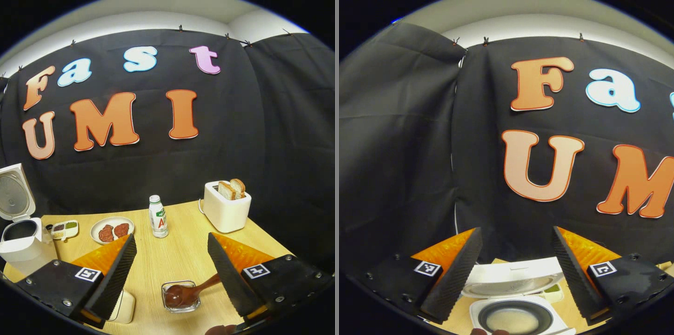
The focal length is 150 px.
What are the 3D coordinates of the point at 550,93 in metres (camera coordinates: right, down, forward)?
(0.168, -0.333, 0.504)

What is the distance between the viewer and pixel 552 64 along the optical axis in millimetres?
475

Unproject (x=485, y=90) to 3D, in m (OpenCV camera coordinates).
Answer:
(-0.112, -0.434, 0.641)

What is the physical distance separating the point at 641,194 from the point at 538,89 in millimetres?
635

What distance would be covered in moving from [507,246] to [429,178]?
0.592m

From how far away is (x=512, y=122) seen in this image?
0.592 metres

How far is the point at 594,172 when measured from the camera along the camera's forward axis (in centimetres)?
47.1

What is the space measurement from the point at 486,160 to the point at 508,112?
0.877 feet

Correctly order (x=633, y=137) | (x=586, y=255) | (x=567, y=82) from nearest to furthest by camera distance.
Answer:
1. (x=586, y=255)
2. (x=633, y=137)
3. (x=567, y=82)

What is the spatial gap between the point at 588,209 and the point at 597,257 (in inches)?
19.90

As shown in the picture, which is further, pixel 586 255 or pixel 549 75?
pixel 549 75

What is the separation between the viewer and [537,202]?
598 mm

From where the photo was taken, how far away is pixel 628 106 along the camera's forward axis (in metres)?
0.380

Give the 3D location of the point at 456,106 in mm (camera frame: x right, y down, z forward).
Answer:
(-265, -357, 679)

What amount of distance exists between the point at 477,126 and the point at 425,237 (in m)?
0.666

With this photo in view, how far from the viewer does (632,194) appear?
0.409m

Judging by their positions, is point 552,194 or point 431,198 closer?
point 552,194

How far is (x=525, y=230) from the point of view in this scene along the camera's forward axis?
0.653 m

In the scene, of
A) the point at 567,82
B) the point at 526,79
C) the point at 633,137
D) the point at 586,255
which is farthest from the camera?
the point at 526,79

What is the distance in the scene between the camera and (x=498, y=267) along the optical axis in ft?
0.637

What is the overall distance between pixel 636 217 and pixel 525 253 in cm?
61.1

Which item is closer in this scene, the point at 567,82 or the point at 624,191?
the point at 624,191

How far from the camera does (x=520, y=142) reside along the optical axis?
1.921ft
